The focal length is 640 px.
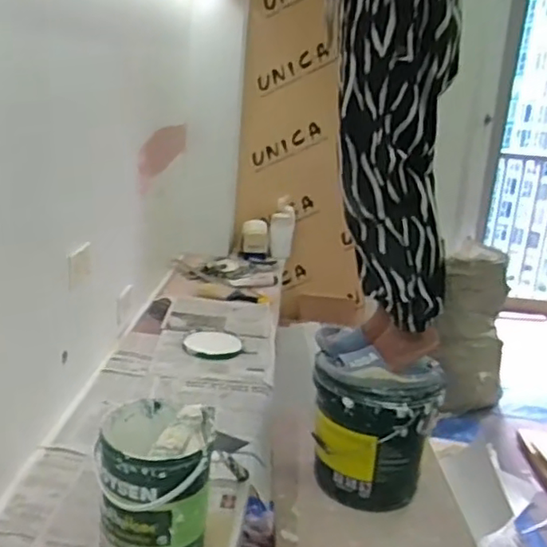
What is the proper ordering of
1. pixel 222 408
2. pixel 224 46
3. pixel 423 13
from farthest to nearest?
pixel 224 46, pixel 222 408, pixel 423 13

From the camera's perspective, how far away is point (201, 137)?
2.537 metres

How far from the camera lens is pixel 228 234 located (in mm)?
2815

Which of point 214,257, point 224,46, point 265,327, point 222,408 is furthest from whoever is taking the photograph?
point 214,257

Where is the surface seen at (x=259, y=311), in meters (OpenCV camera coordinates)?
(-0.050, 0.129, 2.183)

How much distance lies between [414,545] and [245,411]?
1.662 ft

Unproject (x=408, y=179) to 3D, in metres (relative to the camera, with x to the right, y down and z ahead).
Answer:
(0.280, -0.196, 1.350)

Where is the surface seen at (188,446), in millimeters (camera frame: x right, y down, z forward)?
(-133, 271, 987)

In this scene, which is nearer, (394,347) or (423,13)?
(423,13)

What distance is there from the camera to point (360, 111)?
129.3 cm

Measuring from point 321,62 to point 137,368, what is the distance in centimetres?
154.7

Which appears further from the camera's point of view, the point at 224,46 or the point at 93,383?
the point at 224,46

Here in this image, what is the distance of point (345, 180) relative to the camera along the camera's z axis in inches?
53.99

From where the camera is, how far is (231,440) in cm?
141.9

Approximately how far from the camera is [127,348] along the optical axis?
1778 millimetres

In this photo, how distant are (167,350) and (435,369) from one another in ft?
2.372

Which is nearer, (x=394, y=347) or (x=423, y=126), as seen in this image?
(x=423, y=126)

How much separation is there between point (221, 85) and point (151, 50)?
0.563m

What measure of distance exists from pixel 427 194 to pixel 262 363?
26.46 inches

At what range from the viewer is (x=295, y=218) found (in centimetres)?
285.5

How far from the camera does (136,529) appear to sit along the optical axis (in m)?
0.931

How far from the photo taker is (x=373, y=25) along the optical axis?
124.2 cm

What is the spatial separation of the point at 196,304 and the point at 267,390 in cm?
60.2
